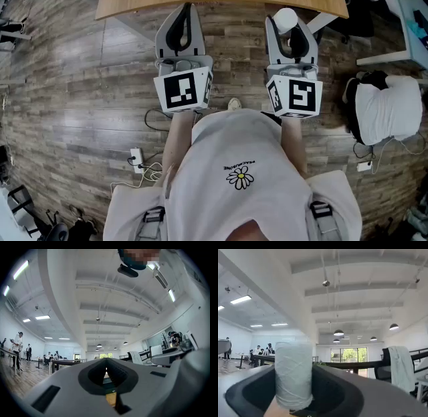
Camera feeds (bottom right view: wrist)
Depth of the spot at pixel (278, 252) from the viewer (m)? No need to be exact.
1.58 m from the camera.

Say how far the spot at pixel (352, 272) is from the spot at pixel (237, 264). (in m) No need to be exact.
roughly 3.25 m

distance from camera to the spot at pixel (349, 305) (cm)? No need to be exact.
Depth: 488 cm.

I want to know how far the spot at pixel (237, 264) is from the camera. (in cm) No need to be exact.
61 cm, roughly.

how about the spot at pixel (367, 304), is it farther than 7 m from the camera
no

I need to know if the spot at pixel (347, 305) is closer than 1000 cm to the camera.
yes

